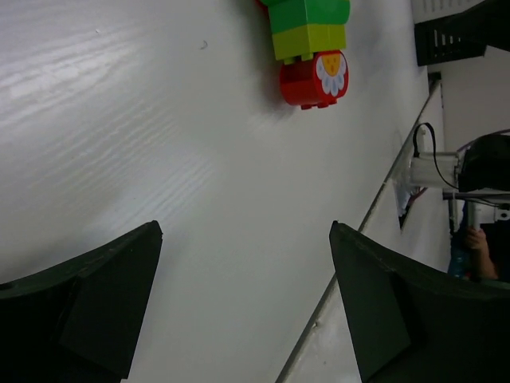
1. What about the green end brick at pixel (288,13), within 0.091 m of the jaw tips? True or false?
False
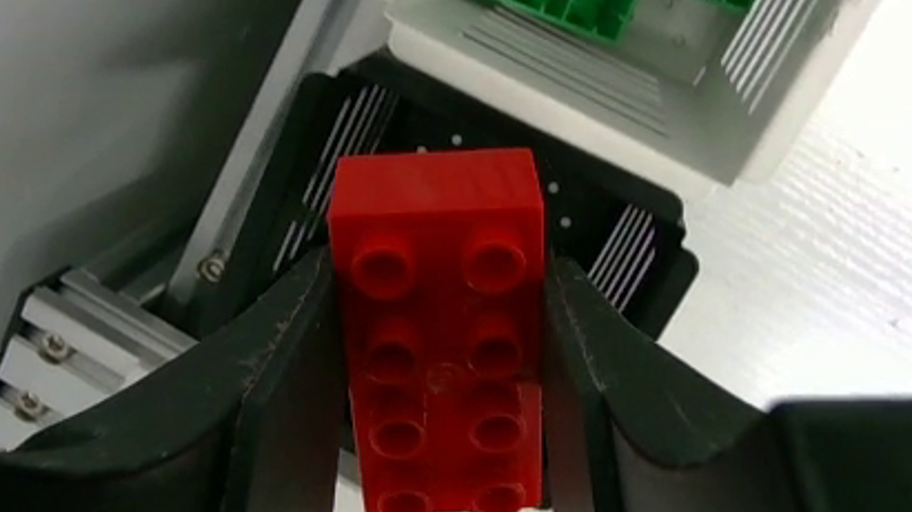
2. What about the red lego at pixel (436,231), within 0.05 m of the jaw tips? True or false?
True
